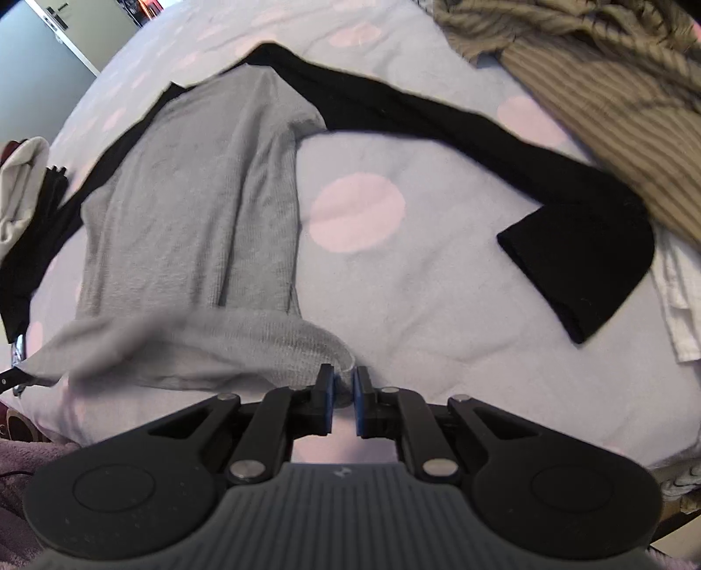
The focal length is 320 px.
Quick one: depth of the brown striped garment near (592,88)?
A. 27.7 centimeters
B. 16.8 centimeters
B
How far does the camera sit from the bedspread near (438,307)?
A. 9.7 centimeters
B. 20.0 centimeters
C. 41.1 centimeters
B
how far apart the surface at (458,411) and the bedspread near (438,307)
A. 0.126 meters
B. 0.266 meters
A
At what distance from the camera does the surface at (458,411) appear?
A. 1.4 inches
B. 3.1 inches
B
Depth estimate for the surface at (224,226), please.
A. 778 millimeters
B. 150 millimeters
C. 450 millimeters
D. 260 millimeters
D
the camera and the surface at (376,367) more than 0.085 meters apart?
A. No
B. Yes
B
